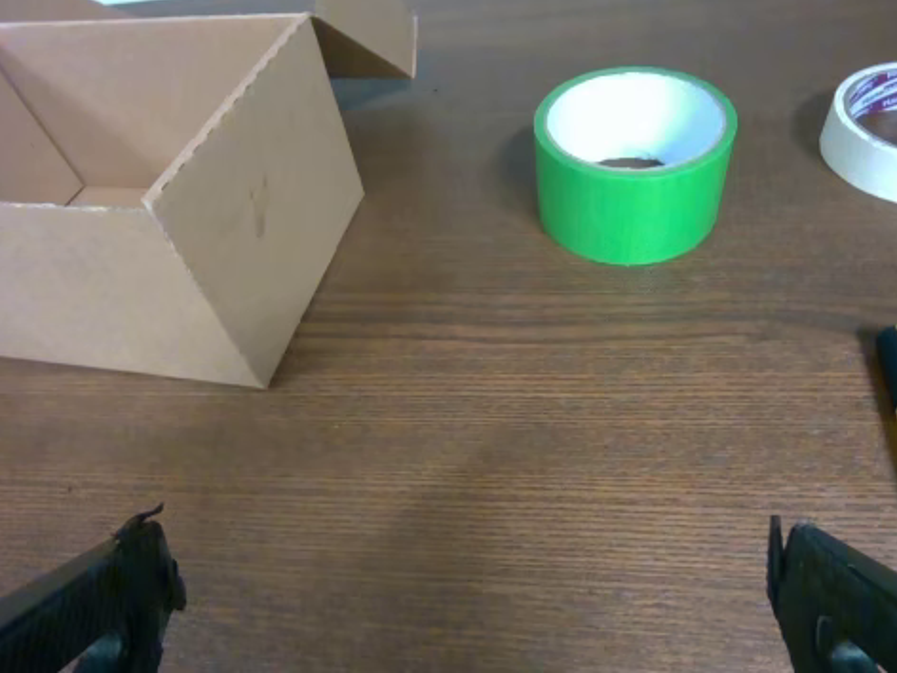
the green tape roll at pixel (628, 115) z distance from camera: 31.8 cm
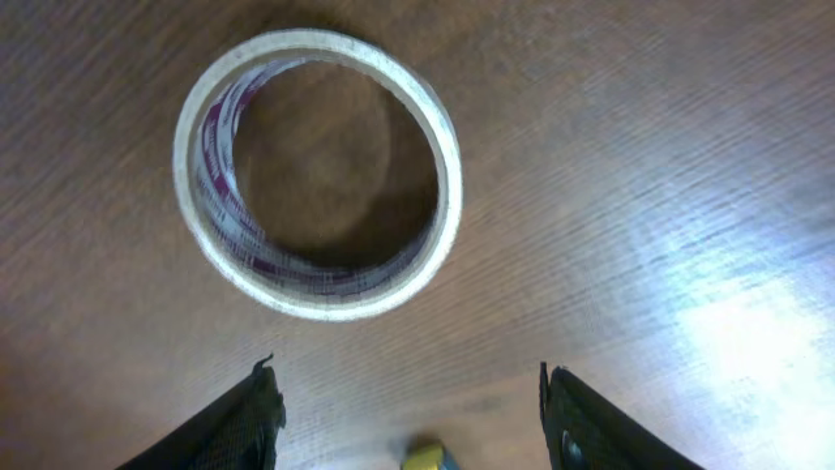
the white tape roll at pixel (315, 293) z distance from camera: 15.0 cm
